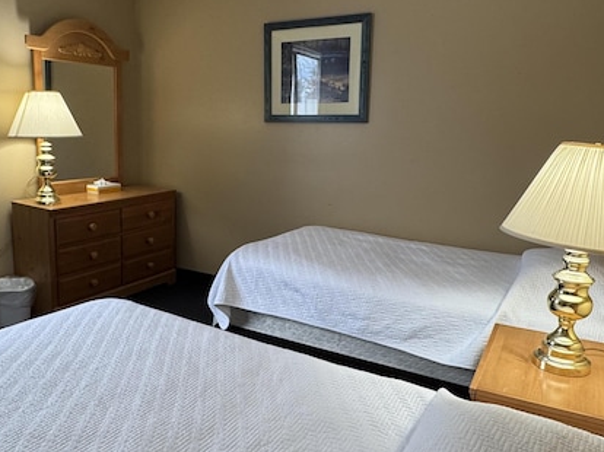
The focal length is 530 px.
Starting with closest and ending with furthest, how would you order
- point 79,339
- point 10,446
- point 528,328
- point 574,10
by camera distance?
point 10,446
point 79,339
point 528,328
point 574,10

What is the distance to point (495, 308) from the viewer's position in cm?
230

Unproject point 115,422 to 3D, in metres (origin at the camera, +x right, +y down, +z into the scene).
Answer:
(-0.45, 0.47, 1.25)

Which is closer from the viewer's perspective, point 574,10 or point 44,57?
point 574,10

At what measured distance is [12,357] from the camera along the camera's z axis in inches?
59.6

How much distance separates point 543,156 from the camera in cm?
304

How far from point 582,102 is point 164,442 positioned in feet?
9.06

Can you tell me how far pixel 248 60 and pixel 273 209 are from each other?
1070 millimetres

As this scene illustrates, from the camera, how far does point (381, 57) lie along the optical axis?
3.38m

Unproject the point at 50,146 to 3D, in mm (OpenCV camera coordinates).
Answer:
(-1701, -536, 3514)

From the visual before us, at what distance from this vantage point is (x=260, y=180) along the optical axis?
3889 millimetres

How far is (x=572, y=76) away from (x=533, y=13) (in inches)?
15.8

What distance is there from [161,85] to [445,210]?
2.39 meters

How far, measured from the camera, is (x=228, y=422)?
128 centimetres

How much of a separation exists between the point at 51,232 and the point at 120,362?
1930 millimetres

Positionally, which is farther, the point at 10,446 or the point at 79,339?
the point at 79,339

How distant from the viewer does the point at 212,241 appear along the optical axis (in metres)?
4.16

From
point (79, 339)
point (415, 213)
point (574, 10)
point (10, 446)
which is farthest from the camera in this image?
point (415, 213)

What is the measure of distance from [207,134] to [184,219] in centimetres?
72

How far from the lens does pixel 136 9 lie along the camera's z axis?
13.7 feet

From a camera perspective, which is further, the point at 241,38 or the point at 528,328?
the point at 241,38

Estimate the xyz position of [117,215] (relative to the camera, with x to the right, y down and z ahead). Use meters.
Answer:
(-1.27, -0.07, 3.60)

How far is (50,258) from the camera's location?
3.17m
